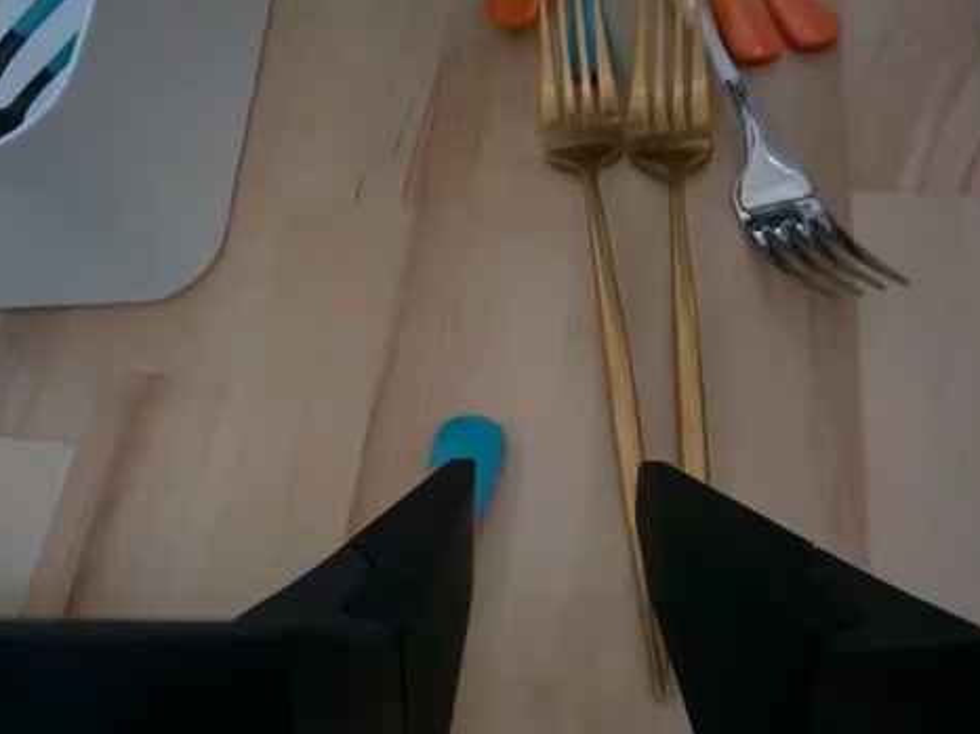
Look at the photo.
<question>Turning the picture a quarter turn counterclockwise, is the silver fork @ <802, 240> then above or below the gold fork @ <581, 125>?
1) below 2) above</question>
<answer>2</answer>
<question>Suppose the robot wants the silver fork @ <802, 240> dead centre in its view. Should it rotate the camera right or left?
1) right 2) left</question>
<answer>1</answer>
